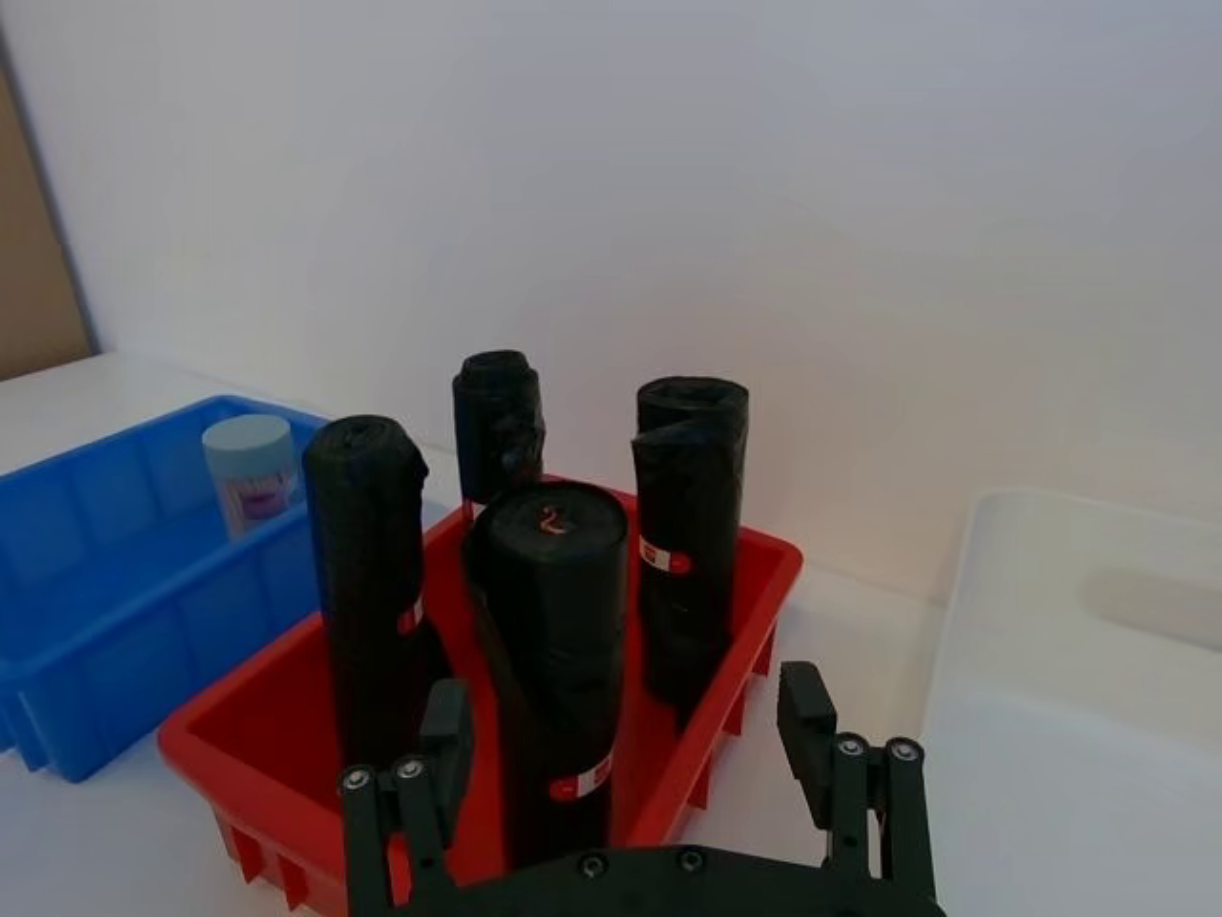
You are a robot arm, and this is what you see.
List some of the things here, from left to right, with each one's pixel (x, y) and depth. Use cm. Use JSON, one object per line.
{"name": "blue plastic bin", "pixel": [125, 593], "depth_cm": 44.2}
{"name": "small jar", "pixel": [251, 463], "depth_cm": 43.8}
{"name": "red plastic bin", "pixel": [258, 744], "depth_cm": 29.5}
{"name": "black plastic bag roll", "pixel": [363, 476], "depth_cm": 25.4}
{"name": "black plastic bag roll", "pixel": [501, 430], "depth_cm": 33.9}
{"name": "black plastic bag roll", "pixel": [547, 562], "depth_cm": 20.9}
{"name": "black plastic bag roll", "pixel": [688, 447], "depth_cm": 30.2}

